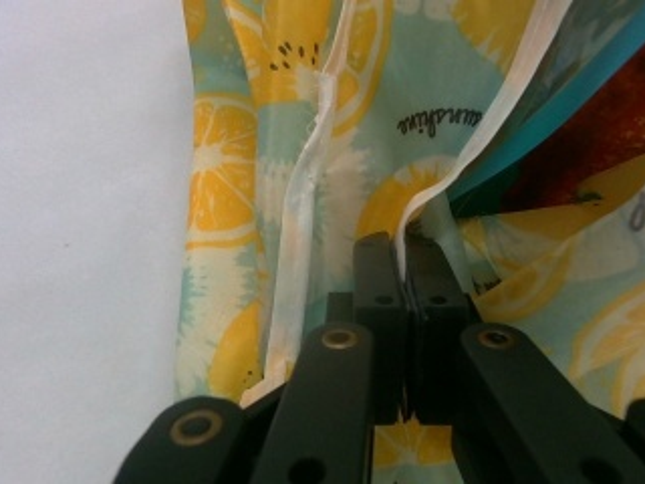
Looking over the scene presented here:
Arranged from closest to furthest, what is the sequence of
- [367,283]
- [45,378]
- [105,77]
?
[367,283], [45,378], [105,77]

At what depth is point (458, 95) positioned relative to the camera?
0.280 ft

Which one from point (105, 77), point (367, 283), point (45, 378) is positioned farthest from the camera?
point (105, 77)

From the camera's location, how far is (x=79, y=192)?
0.14 metres

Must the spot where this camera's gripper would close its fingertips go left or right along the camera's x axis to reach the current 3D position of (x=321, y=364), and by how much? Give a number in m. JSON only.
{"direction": "left", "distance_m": 0.017}

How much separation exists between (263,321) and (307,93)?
0.165 feet

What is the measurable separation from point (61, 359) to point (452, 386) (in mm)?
110

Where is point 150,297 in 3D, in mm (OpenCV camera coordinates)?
(-52, 17, 136)

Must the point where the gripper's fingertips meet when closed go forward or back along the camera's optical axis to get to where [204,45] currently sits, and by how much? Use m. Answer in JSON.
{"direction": "forward", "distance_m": 0.020}

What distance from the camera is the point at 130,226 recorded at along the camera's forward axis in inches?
5.54

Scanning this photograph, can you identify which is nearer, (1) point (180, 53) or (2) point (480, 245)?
(2) point (480, 245)

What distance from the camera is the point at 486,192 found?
98 millimetres

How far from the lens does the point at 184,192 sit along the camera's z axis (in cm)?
14.6

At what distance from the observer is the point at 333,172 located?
88 millimetres

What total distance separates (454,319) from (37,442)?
0.12 meters

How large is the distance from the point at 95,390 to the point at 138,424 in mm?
15

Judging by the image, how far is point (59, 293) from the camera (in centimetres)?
13.2

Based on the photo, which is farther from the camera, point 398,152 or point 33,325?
point 33,325

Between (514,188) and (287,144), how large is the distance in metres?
0.05

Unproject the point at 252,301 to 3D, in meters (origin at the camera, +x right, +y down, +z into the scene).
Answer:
(-0.016, 0.014, 0.103)

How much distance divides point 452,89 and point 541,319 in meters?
0.05

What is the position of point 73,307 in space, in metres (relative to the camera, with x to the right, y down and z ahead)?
(-0.072, 0.019, 0.132)

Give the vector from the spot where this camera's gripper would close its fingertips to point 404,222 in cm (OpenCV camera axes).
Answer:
(0.1, -1.2, -1.9)

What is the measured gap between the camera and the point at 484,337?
68 mm

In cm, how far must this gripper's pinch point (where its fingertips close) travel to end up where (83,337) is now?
9.0

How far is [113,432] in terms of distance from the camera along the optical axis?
0.12 metres
